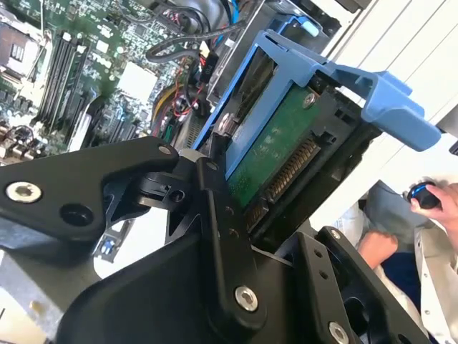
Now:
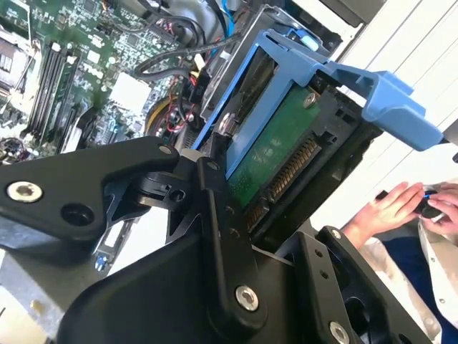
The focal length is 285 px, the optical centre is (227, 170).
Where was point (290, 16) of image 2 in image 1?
[292, 2]
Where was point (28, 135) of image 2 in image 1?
[38, 123]
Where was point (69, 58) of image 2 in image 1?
[79, 47]
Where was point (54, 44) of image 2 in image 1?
[65, 33]
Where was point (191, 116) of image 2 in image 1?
[196, 105]
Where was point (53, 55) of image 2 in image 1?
[63, 45]
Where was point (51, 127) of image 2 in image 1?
[60, 116]
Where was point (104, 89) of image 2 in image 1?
[112, 78]
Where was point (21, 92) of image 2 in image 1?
[32, 81]
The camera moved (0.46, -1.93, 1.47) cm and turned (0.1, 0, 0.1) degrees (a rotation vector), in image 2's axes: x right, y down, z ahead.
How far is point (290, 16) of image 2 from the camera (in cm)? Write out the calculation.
Match in image 1: (292, 2)
Lens distortion: small
Corrected for the turn = (292, 2) rotated by (-0.1, 0, -0.1) degrees = (292, 3)
Parallax in y = 3 - 16 = -13 px
Pixels from centre = 3 - 170 = -167 px
Depth = (focal length * move down - pixels from centre * move ahead) / parallax = (285 * (-1.93) - (-167) * 1.47) / (-13) = (-550.05 - (-245.49)) / (-13) = -304.56 / (-13) = 23.4 cm
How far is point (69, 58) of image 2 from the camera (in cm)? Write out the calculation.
Match in image 1: (79, 47)
Lens distortion: small
Corrected for the turn = (79, 47) rotated by (-0.1, 0, -0.1) degrees = (79, 48)
Parallax in x = 79 - 69 = 10 px
Pixels from centre = 79 - 227 = -148 px
Depth = (focal length * move right - pixels from centre * move ahead) / parallax = (285 * 0.46 - (-148) * 1.47) / 10 = (131.1 - (-217.56)) / 10 = 348.66 / 10 = 34.9 cm
